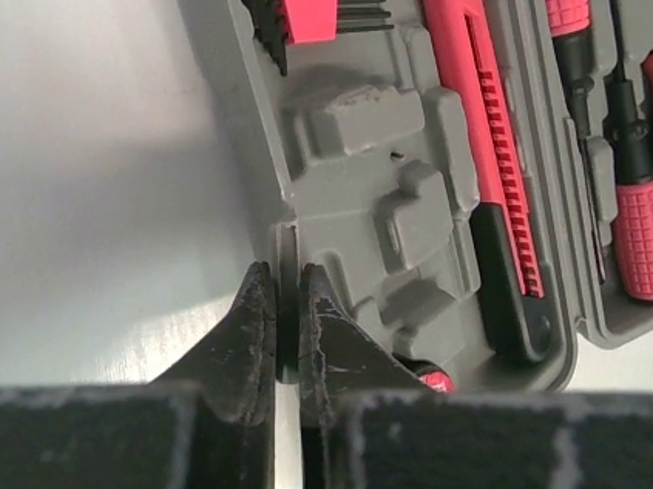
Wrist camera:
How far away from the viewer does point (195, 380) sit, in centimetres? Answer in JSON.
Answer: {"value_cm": 8.1}
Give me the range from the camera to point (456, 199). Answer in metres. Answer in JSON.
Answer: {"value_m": 0.203}
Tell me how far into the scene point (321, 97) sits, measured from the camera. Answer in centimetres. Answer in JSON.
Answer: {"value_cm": 16.5}
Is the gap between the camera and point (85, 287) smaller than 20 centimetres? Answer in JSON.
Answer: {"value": true}
